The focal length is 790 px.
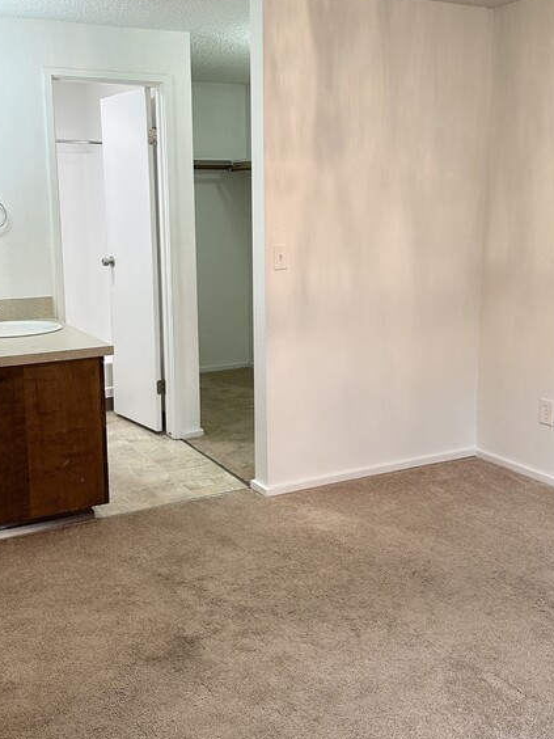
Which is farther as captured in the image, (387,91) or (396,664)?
(387,91)

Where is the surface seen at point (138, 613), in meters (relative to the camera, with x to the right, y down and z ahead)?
(-0.47, 0.82, 2.70)

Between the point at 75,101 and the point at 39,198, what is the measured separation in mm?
1872

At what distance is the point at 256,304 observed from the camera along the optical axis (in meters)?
3.65

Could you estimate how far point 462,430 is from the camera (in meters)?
4.34

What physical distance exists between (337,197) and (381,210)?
265mm

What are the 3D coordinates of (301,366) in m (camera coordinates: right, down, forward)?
(0.11, -0.02, 3.71)

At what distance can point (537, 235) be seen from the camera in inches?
151

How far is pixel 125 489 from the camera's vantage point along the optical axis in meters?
3.87

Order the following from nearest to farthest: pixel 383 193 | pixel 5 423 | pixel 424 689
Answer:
pixel 424 689
pixel 5 423
pixel 383 193

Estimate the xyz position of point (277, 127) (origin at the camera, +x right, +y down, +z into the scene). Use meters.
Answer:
(0.00, -1.06, 3.43)

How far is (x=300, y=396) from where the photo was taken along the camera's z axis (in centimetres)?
373

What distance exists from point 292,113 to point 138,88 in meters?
1.43

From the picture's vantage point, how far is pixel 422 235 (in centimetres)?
395

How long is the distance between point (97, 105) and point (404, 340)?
9.77 feet

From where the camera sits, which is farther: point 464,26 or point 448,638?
point 464,26

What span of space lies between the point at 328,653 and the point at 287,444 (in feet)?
4.52

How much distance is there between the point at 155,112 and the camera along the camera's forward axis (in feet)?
14.4

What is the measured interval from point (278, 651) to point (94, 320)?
376cm

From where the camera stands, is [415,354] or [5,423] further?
[415,354]

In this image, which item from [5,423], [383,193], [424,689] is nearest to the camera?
[424,689]

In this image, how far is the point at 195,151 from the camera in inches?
244

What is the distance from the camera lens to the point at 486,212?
4.11 metres
